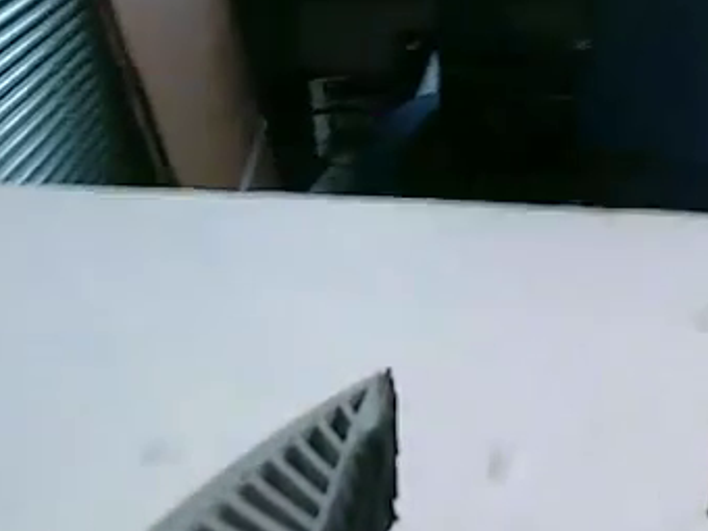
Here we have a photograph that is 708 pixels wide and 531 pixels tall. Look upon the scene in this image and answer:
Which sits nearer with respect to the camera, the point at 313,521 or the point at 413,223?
the point at 313,521

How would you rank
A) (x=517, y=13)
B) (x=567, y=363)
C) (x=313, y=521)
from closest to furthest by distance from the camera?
(x=313, y=521) → (x=567, y=363) → (x=517, y=13)

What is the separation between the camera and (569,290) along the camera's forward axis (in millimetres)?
468

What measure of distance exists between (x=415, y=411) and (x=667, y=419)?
0.347 feet

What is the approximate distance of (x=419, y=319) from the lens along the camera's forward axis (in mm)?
465

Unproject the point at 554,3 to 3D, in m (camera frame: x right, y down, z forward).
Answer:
(0.156, -0.204, 0.710)

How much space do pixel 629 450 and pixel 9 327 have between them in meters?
0.320

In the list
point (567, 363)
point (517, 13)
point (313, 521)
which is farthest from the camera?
point (517, 13)

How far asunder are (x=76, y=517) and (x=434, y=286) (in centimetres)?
19.8

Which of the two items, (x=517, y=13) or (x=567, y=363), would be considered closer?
(x=567, y=363)

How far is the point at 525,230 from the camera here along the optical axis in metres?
0.526

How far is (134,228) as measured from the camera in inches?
22.77

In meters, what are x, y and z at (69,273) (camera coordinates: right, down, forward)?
(-0.157, 0.004, 0.550)

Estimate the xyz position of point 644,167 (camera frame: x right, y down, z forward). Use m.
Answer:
(0.232, -0.078, 0.729)

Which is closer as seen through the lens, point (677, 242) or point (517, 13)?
point (677, 242)

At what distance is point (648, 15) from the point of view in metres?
0.657

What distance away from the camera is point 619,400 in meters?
0.394

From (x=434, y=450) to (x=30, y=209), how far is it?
1.119 feet

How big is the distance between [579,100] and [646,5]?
0.334 ft

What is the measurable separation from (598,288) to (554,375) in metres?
0.074

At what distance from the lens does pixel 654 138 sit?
2.336 feet

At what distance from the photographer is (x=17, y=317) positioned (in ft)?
1.696

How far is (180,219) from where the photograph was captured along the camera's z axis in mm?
577
